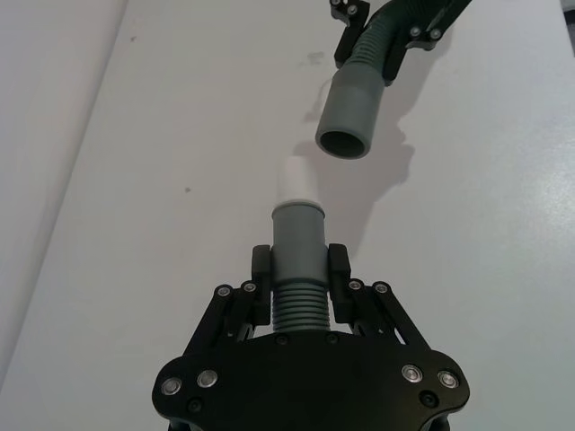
1. am i right that the surface at 415,284 is further from camera than the surface at 15,230
(Y/N)
N
2. Please give distance of the surface at 15,230 from the surface at 269,169.
The surface at 15,230 and the surface at 269,169 are 9.8 inches apart.
3. Guess how far the surface at 504,139 is from the lens.
The image puts the surface at 504,139 at a depth of 10.8 inches.
4. distance camera the surface at 269,169
From the lens, the surface at 269,169 is about 12.0 inches away.
5. The surface at 211,359 is how far from the camera?
Looking through the camera, the surface at 211,359 is about 4.0 inches away.
6. the depth at the surface at 273,150?
As far as I can tell, the surface at 273,150 is 12.4 inches from the camera.
7. What's the z-distance of the surface at 104,143 from the camera?
In camera coordinates, the surface at 104,143 has a depth of 14.4 inches.
